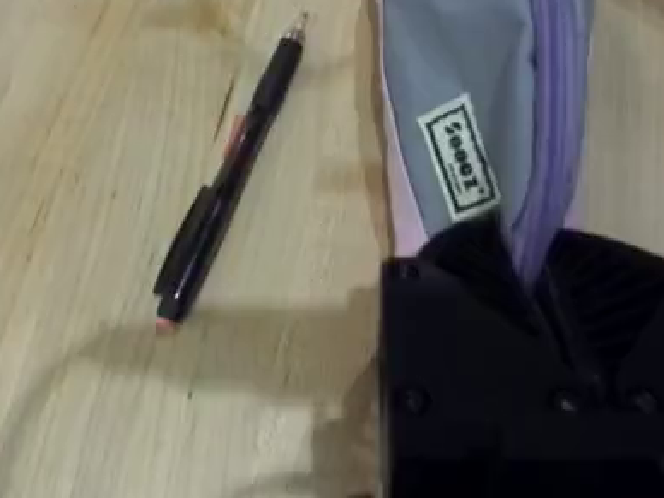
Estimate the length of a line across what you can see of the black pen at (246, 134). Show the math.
Physical size ≈ 14.6 cm
Edges: (161, 320), (302, 16)
Size in the image = √((302 − 161)² + (320 − 16)²) = 335 px
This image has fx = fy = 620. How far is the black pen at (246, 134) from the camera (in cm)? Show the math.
Depth = focal length × physical size / size in the image = 620 × 14.6 / 335 = 27.0 cm
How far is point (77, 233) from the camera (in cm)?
24.7
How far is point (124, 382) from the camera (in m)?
0.23
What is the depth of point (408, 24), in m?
0.23
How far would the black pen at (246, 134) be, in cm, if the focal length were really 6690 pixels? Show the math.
Depth = focal length × physical size / size in the image = 6690 × 14.6 / 335 = 291.6 cm
